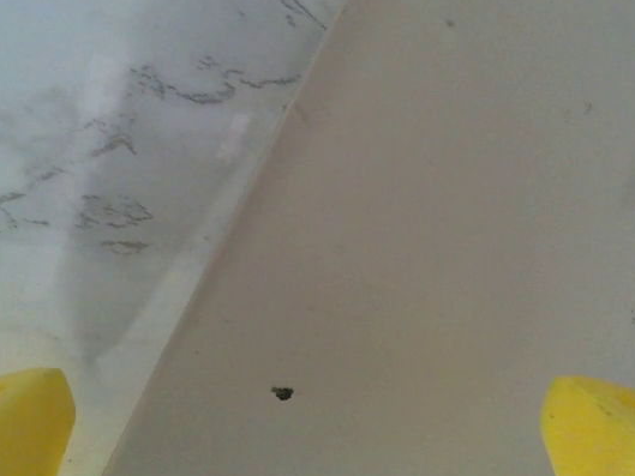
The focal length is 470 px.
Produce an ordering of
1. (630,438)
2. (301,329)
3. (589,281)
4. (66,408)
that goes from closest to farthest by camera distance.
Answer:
(630,438)
(66,408)
(301,329)
(589,281)

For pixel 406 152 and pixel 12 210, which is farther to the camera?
pixel 406 152

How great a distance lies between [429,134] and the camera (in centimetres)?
11.8

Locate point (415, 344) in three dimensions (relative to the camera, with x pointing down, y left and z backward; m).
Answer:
(0.027, -0.025, -0.120)

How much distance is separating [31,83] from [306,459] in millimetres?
102

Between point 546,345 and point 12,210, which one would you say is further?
point 546,345

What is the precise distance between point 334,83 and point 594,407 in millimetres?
83

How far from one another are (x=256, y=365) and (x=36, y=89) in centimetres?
7.4

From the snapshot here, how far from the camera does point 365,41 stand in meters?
0.110

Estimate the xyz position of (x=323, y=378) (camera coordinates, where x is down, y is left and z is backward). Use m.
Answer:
(0.034, -0.001, -0.114)

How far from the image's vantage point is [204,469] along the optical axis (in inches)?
4.16

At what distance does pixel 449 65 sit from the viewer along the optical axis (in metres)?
0.118

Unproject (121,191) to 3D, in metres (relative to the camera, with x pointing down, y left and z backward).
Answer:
(-0.010, 0.040, -0.095)

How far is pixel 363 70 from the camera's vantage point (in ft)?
0.364

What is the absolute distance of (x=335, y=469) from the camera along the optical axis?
115 millimetres

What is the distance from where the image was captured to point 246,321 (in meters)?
0.107

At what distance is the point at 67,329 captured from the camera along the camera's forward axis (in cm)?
9.3

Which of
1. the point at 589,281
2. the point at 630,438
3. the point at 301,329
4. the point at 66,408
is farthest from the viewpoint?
the point at 589,281

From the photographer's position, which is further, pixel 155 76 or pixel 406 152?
pixel 406 152

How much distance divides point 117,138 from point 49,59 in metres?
0.019

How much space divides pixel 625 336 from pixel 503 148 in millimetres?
68

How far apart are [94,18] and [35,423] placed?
7.8cm

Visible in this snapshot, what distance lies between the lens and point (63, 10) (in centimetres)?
9.0
